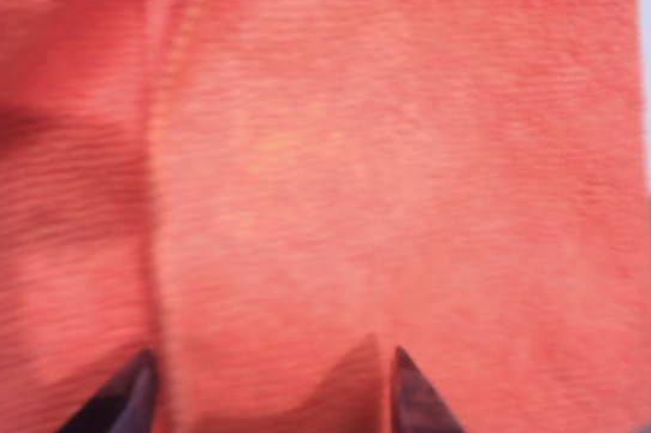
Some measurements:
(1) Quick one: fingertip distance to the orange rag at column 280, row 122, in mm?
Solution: 48 mm
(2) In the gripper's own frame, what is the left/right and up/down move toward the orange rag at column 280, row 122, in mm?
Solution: left by 1 mm; up by 29 mm
